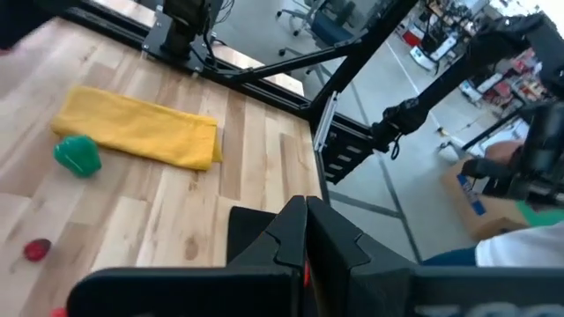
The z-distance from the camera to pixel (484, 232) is 263.6 cm.
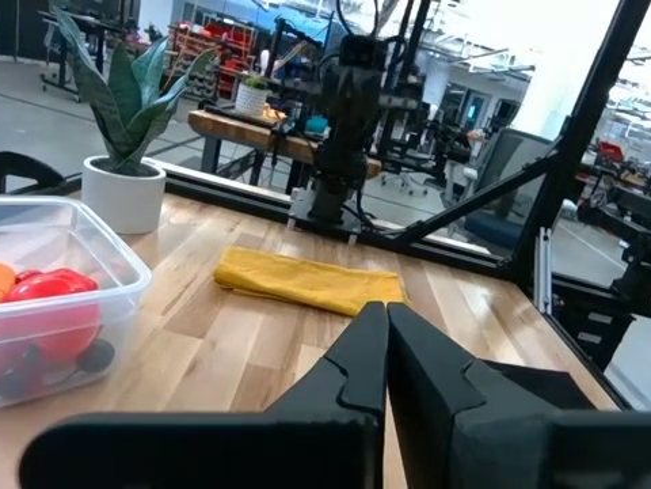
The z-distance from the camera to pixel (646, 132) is 436.1 cm.
